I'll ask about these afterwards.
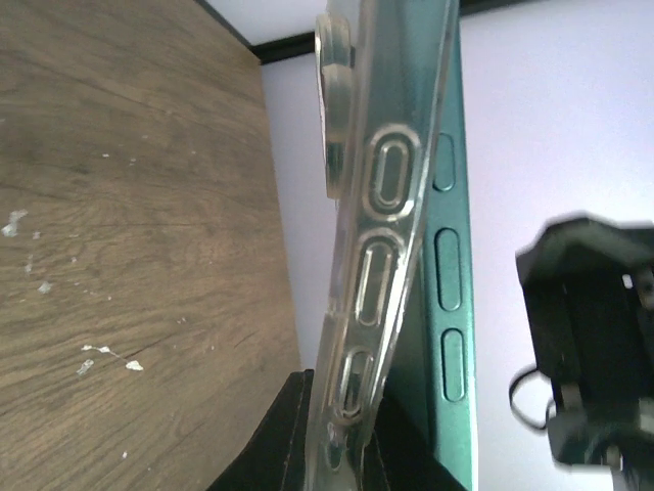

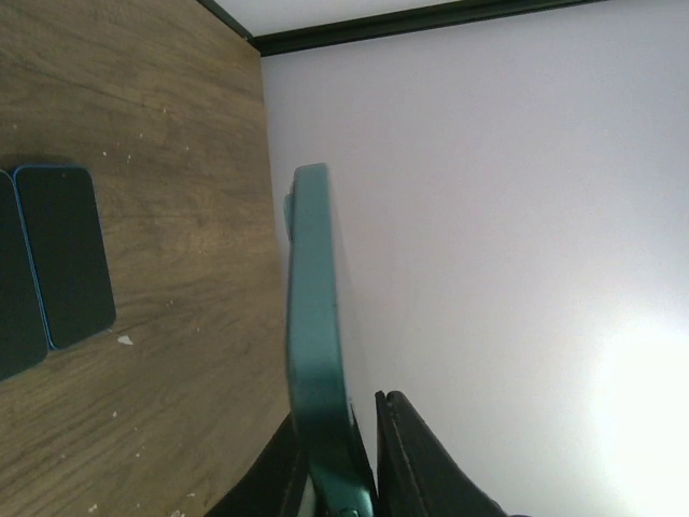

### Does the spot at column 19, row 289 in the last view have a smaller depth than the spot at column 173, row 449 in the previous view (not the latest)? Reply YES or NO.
YES

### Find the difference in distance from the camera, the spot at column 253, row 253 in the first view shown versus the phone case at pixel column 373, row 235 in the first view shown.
~552 mm

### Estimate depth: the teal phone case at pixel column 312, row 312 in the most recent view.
~69 mm

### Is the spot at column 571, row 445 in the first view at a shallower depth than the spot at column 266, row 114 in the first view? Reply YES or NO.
YES

